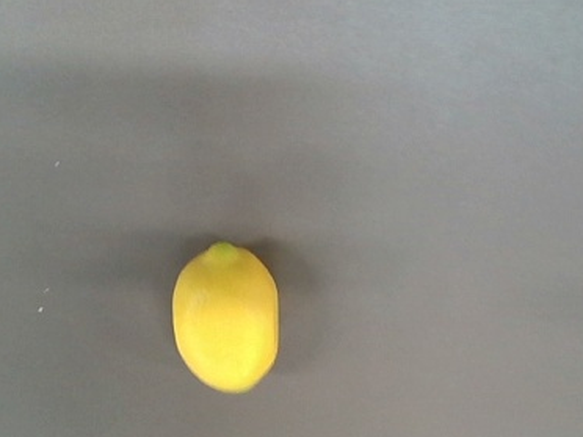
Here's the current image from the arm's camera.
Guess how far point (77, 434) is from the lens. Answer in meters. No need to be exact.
0.42
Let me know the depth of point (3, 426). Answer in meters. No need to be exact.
0.42
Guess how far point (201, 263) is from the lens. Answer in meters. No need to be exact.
0.34
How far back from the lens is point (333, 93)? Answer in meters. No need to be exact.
0.35
